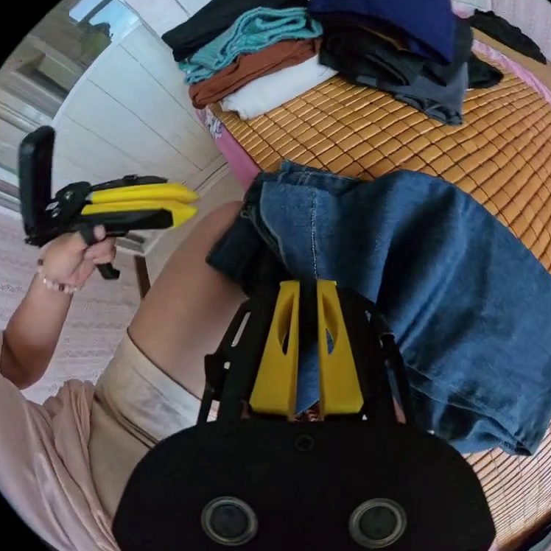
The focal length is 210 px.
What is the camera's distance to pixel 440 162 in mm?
197

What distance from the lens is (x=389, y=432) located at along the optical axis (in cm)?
4.0

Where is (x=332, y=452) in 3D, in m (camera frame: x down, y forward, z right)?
(0.044, 0.039, 0.013)

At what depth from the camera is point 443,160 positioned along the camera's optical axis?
0.195 m

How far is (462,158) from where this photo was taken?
18.3 cm

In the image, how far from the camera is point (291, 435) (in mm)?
45

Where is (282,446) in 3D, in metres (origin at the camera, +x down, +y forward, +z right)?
(0.044, 0.042, 0.000)

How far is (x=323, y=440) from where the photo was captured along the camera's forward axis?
42mm

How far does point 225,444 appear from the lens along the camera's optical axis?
0.145 feet

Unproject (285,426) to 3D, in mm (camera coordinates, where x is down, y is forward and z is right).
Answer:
(41, 47, 1)

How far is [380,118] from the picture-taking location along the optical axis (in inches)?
9.83

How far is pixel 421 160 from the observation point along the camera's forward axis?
20.9 centimetres
